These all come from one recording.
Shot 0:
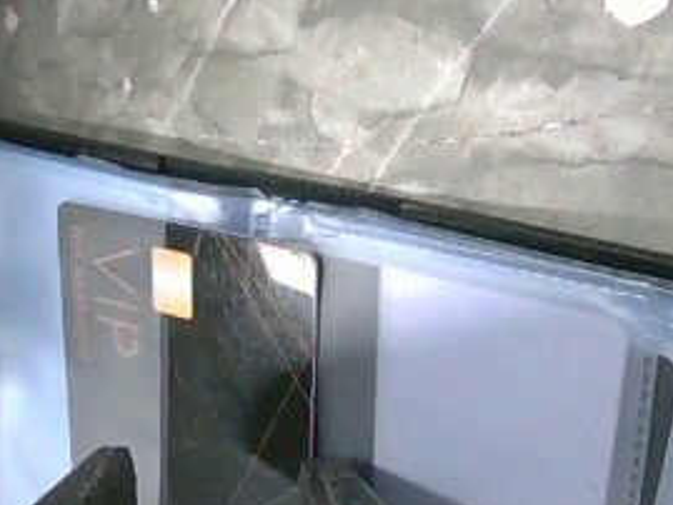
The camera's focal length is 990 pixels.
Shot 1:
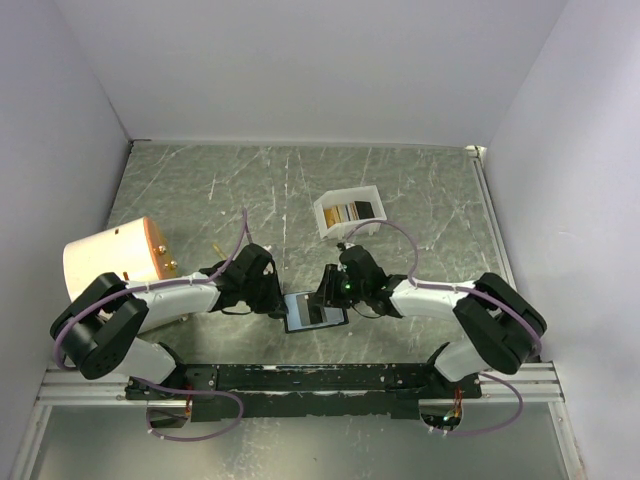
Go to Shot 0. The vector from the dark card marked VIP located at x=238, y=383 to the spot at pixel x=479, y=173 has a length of 5.2 cm.
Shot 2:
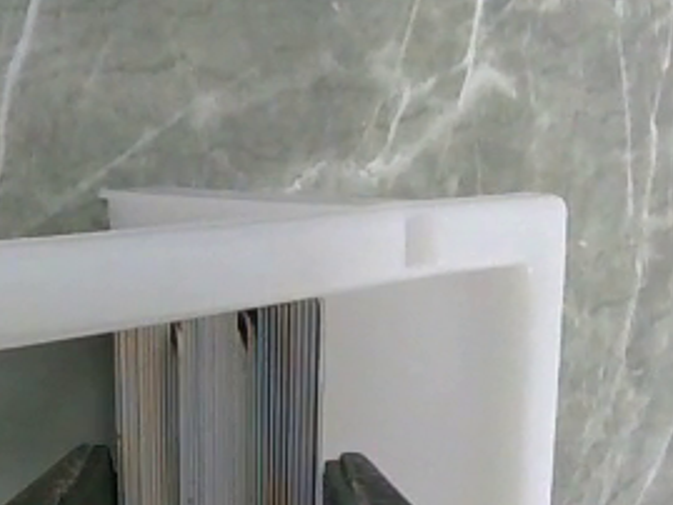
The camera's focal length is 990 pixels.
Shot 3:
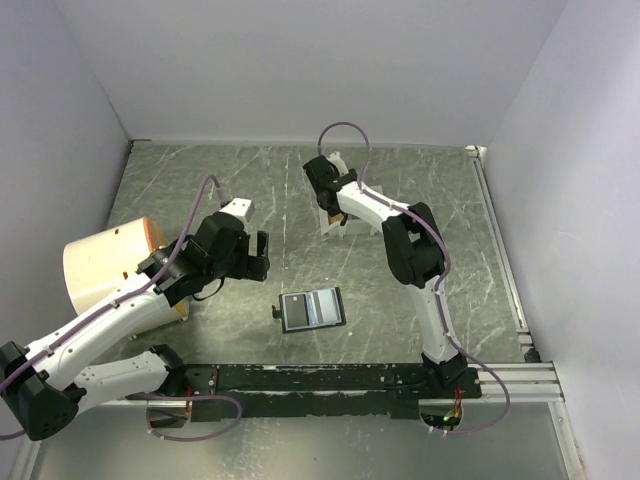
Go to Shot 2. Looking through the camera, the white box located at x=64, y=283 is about 11.0 cm away.
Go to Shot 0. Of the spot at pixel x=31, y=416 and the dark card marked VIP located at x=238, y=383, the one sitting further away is the spot at pixel x=31, y=416.
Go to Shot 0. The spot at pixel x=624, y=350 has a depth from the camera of 12.1 cm.
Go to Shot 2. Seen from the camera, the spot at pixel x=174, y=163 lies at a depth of 20.2 cm.
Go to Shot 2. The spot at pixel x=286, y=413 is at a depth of 15.5 cm.
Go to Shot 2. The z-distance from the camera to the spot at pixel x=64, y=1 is 18.2 cm.
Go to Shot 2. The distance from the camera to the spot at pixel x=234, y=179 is 21.3 cm.
